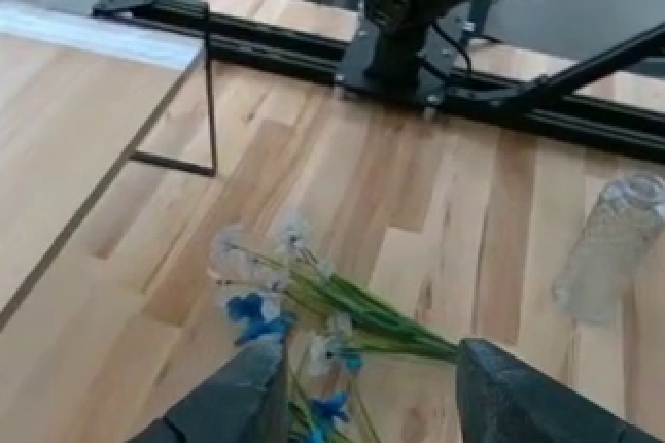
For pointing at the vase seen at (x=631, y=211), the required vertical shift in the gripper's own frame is down.
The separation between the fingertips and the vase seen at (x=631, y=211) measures 0.449 meters.
